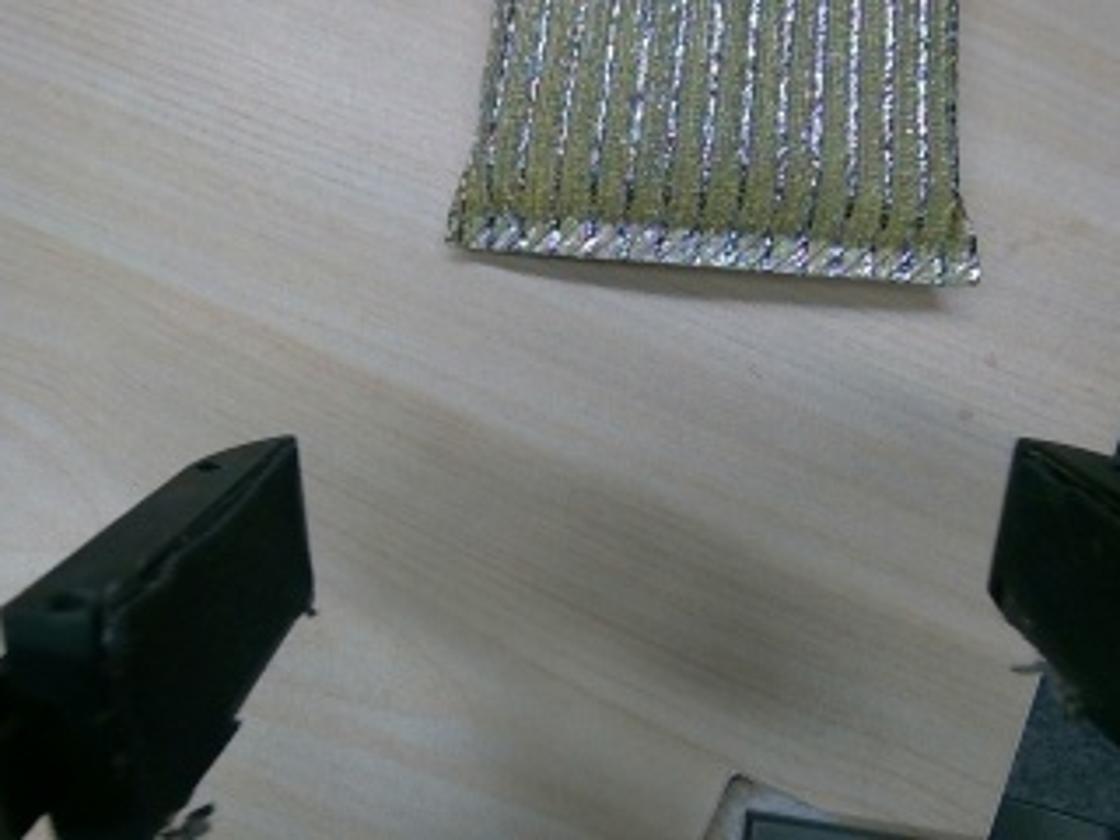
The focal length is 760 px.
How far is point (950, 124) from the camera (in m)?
0.14
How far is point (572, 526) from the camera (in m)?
0.14
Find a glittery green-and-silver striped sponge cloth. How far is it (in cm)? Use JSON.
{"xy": [722, 131], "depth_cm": 14.6}
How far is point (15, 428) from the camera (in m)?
0.14
